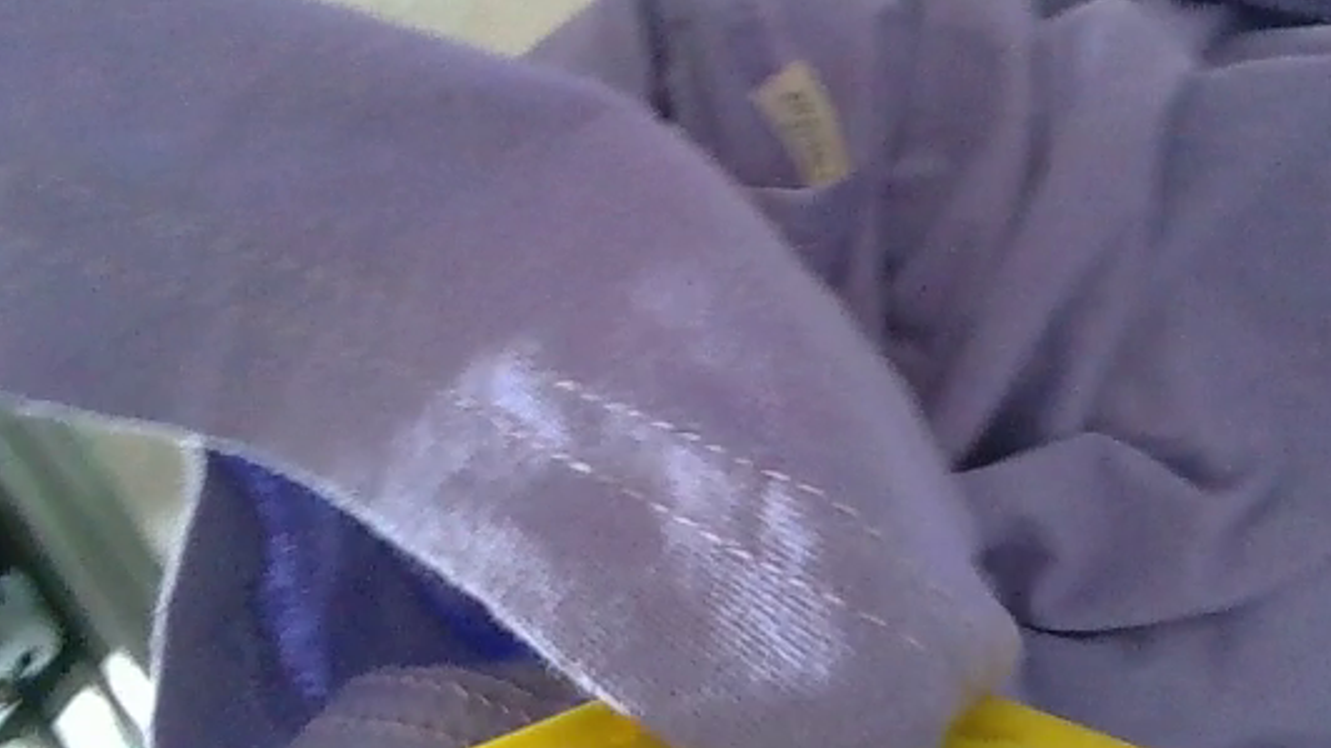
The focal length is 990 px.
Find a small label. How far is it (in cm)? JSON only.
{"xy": [804, 123], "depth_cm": 26.0}
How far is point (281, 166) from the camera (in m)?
0.088
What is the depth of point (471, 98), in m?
0.095
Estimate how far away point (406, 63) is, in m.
0.094
